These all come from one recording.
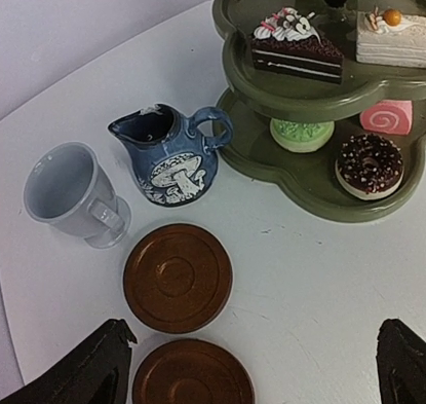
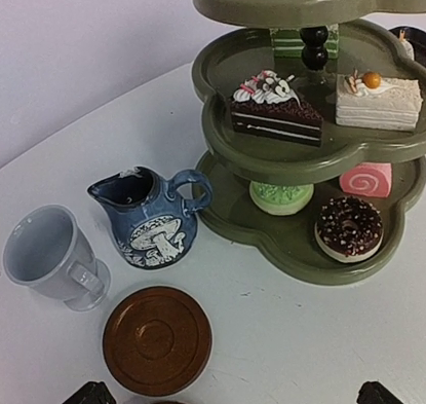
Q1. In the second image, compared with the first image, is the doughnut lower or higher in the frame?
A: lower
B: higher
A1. A

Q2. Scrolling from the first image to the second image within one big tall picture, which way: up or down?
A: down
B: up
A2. B

